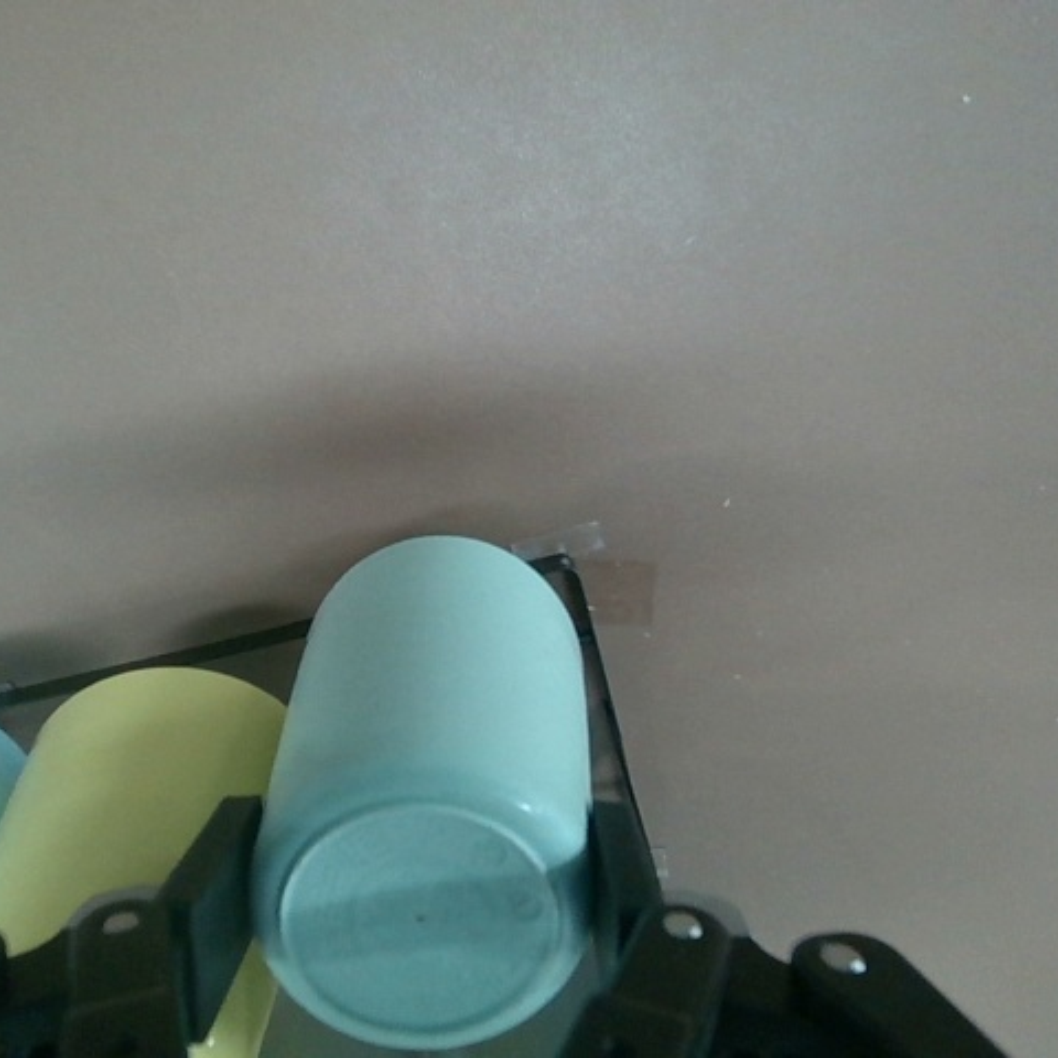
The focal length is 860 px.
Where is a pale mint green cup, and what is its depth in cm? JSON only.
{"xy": [422, 882], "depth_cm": 13.2}
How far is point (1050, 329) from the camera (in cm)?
27.0
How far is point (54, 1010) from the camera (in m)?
0.104
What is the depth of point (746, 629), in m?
0.295
